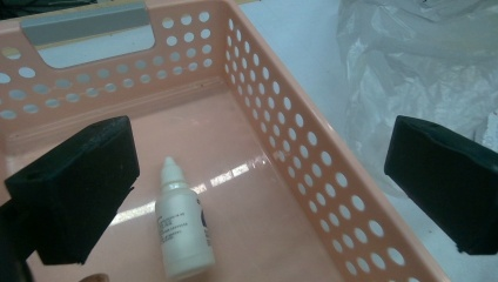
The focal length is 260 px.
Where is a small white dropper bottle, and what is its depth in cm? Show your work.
Location: (182, 229)
Opposite edges: (158, 222), (202, 211)
Apparent span = sqrt((202 - 158)^2 + (222 - 211)^2) = 45 px
True span ≈ 2.8 cm
Depth = focal length * true span / apparent span = 260 * 2.8 / 45 = 16.2 cm
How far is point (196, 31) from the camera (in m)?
0.21
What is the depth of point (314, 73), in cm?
28.2
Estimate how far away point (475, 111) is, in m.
0.28
